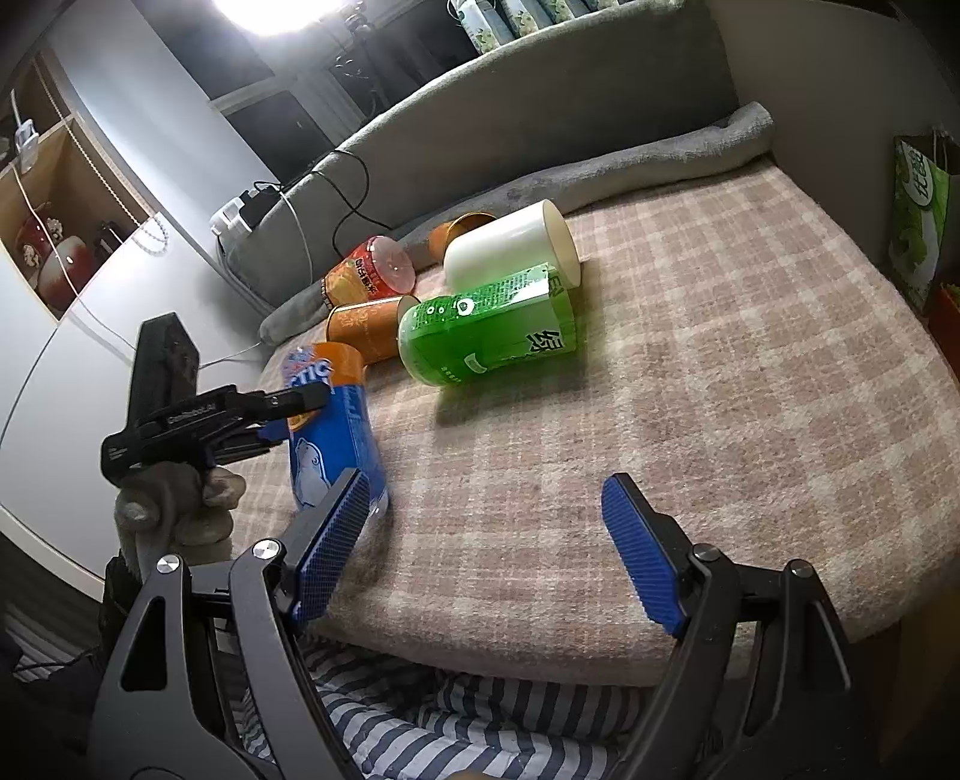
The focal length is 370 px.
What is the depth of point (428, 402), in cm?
29.4
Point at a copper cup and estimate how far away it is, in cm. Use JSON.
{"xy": [368, 326], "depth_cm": 32.5}
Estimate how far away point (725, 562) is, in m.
0.06
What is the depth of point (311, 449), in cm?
21.8
